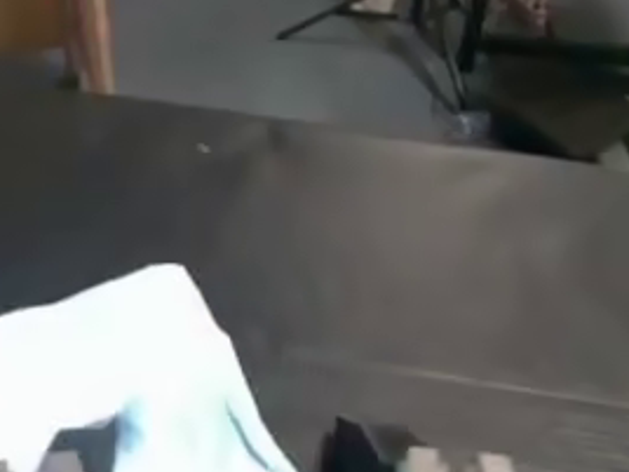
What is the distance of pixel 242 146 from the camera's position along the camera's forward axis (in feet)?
1.107

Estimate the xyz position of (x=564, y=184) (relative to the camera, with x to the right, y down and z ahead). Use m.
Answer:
(0.102, -0.021, 0.341)

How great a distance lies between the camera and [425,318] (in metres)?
0.271

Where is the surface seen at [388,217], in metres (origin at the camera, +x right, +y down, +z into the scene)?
(0.028, -0.007, 0.311)

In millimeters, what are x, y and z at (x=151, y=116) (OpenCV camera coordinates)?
(-75, -55, 348)

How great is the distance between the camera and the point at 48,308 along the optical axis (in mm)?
242

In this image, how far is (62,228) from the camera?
0.935ft

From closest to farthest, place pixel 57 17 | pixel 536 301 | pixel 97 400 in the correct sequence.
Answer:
pixel 97 400
pixel 536 301
pixel 57 17

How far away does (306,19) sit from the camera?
7.921 ft

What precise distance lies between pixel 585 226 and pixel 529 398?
0.095 metres

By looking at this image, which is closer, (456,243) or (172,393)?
(172,393)

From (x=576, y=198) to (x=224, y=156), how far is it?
145 mm

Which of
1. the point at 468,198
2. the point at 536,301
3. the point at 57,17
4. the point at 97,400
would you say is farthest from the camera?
the point at 57,17

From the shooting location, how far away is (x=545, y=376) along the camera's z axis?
0.259 meters

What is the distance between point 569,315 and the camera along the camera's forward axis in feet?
0.921

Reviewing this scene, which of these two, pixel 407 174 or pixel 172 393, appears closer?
pixel 172 393

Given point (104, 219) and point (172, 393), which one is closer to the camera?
point (172, 393)

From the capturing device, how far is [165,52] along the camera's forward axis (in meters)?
2.193

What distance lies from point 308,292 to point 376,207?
2.25 inches

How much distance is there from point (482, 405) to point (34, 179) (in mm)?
191

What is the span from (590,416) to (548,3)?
2.564 m

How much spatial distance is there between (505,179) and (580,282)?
0.204ft

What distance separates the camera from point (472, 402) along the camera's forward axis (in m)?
0.246
